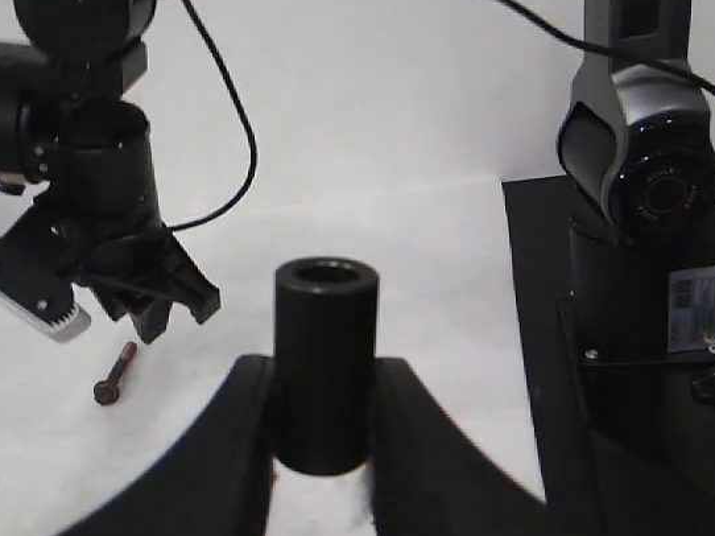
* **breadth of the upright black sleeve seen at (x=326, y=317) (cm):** 1.7
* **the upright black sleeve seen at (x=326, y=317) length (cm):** 3.6
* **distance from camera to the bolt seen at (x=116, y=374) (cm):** 52.2
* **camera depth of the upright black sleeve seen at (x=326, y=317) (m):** 0.102
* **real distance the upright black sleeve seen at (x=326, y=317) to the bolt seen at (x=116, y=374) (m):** 0.460
